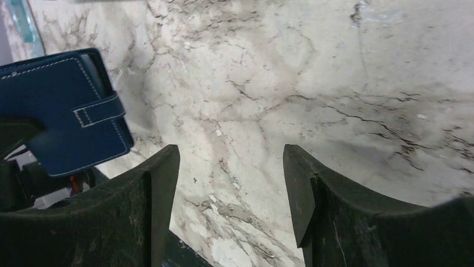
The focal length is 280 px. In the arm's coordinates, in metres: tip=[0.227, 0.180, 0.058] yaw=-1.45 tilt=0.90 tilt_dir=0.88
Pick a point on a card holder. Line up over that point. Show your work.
Card holder: pixel (55, 111)
Going straight down, the gripper lands at: (279, 128)
Offset right in the picture ~ -0.149 m
Offset up in the picture ~ 0.004 m
Picture right, in the arm's axes = (cos(yaw), sin(yaw)) = (cos(-1.45), sin(-1.45)) = (0.121, -0.993)
Picture up, in the arm's axes = (-sin(yaw), cos(yaw)) = (0.993, 0.121)
Move = offset right * picture right + offset up * picture up = -0.149 * (0.121, -0.993) + 0.004 * (0.993, 0.121) = (-0.014, 0.148) m
Goal = tip + move = (0.227, 0.180) + (-0.014, 0.148) = (0.213, 0.328) m
Distance to move = sqrt((-0.014)**2 + 0.148**2) = 0.149 m
Lined up before moving (within 0.02 m)? 0.149 >= 0.02, so no
